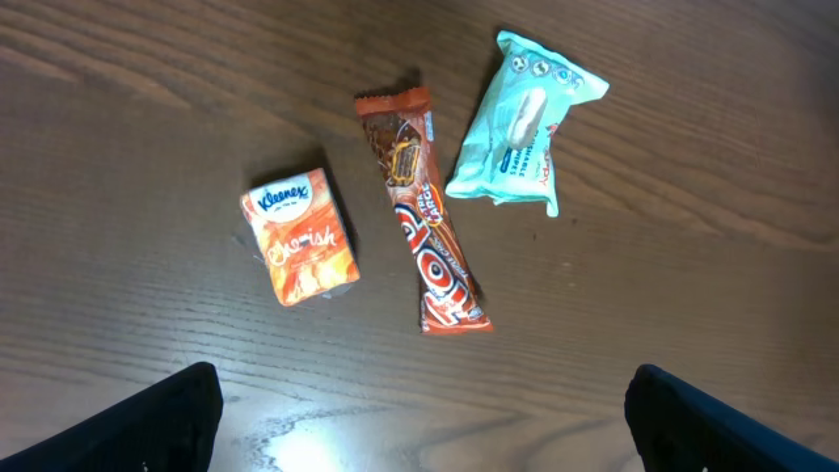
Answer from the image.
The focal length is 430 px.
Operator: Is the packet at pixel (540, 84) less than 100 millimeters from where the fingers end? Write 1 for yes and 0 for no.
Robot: 0
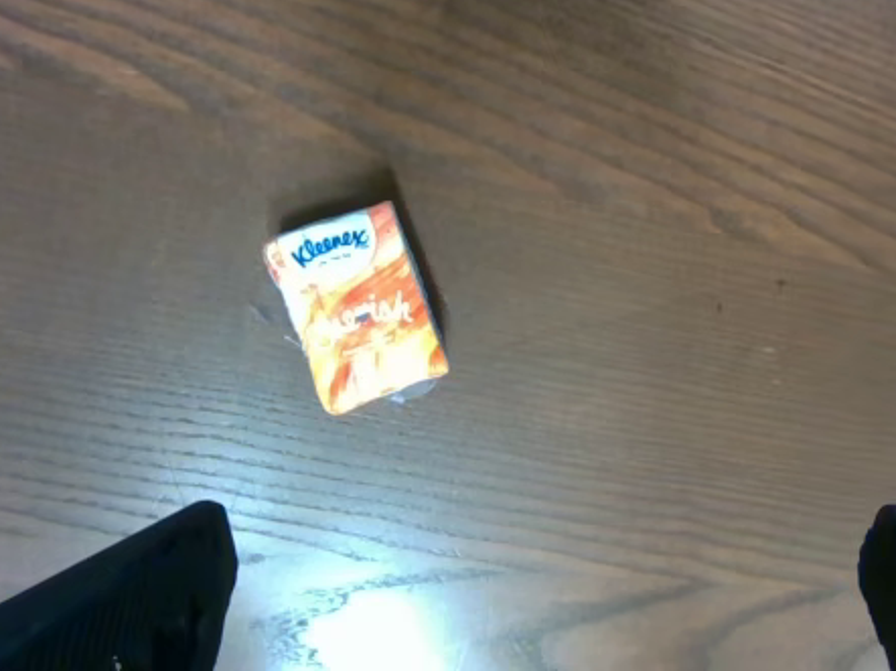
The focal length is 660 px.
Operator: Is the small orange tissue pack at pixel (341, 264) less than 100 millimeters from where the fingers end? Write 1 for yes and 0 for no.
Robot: 0
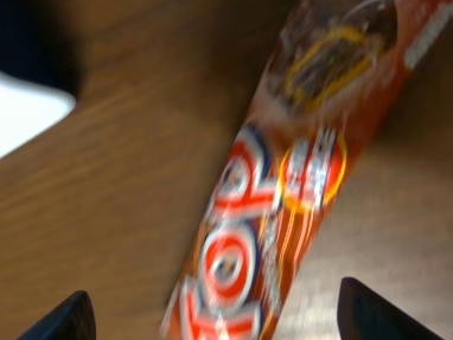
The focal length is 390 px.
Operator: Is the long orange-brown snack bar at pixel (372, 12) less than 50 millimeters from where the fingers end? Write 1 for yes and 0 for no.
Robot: 0
